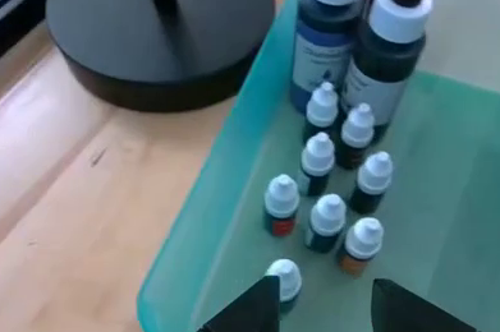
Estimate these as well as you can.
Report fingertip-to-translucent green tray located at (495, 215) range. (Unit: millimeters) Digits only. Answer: 191
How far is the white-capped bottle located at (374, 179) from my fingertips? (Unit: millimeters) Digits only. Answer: 124
